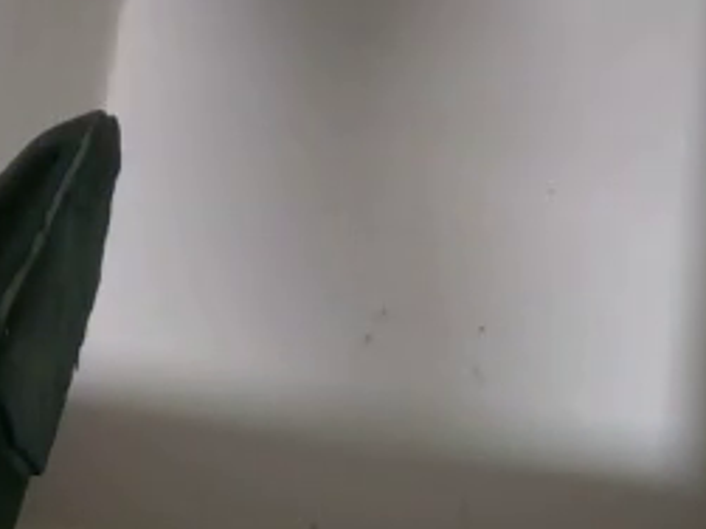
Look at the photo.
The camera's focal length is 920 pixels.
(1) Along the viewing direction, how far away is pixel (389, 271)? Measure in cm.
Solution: 42.5 cm.
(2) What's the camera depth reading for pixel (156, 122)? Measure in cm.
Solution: 43.2 cm.
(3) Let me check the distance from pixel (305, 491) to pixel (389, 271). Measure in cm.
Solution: 10.9 cm.
